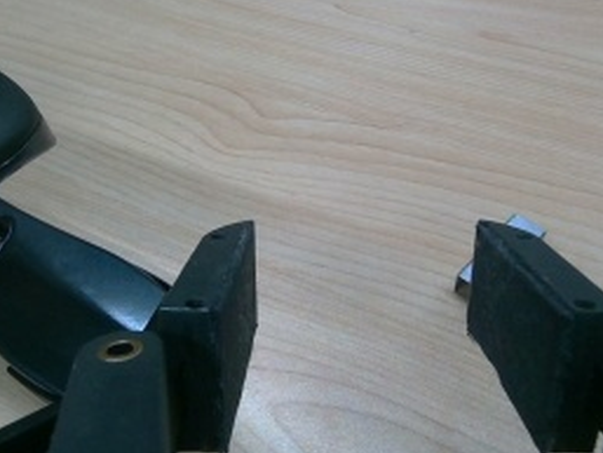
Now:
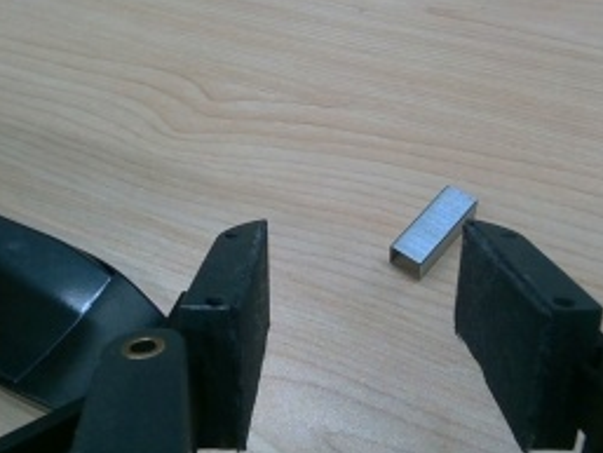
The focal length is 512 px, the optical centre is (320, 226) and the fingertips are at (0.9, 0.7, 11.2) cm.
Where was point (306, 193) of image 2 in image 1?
[363, 216]
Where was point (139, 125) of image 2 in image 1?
[190, 139]
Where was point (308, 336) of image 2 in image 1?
[370, 366]
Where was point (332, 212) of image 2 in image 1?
[390, 236]
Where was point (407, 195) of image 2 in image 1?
[467, 223]
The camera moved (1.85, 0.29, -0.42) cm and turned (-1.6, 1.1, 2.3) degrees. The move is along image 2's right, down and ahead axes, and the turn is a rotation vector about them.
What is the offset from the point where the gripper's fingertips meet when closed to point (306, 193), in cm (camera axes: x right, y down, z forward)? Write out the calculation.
Match in image 1: (363, 216)
Lens distortion: small
With the camera's turn undone = (363, 216) rotated by (1.6, -1.1, -2.3) degrees = (352, 200)
Disparity in x = 352 − 306 = 46 px
Pixels from centre = 352 − 320 = 32 px
Depth = (focal length × move right − pixels from centre × move ahead) ÷ disparity = (512 × 1.85 − 32 × (-0.42)) ÷ 46 = (947.2 − (-13.44)) ÷ 46 = 960.64 ÷ 46 = 20.9 cm
Right of the camera = (x − centre x) × depth ÷ focal length = (306 − 320) × 20.9 ÷ 512 = -0.6 cm
Down from the camera = (y − centre y) × depth ÷ focal length = (193 − 226) × 20.9 ÷ 512 = -1.3 cm
From the fingertips = (right, down, depth) − fingertips = (-0.6, -1.3, 20.9) − (0.9, 0.7, 11.2) = (-1.5, -2.0, 9.7) cm
Is that point where the fingertips would close? no
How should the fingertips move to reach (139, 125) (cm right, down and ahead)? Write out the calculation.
Match in image 1: (190, 139)
Lens distortion: small
With the camera's turn undone = (190, 139) rotated by (1.6, -1.1, -2.3) degrees = (175, 129)
Disparity in x = 175 − 139 = 36 px
Pixels from centre = 175 − 320 = -145 px
Depth = (focal length × move right − pixels from centre × move ahead) ÷ disparity = (512 × 1.85 − (-145) × (-0.42)) ÷ 36 = (947.2 − 60.9) ÷ 36 = 886.3 ÷ 36 = 24.6 cm
Right of the camera = (x − centre x) × depth ÷ focal length = (139 − 320) × 24.6 ÷ 512 = -8.7 cm
Down from the camera = (y − centre y) × depth ÷ focal length = (125 − 226) × 24.6 ÷ 512 = -4.9 cm
From the fingertips = (right, down, depth) − fingertips = (-8.7, -4.9, 24.6) − (0.9, 0.7, 11.2) = (-9.6, -5.6, 13.4) cm
Is that point where the fingertips would close? no
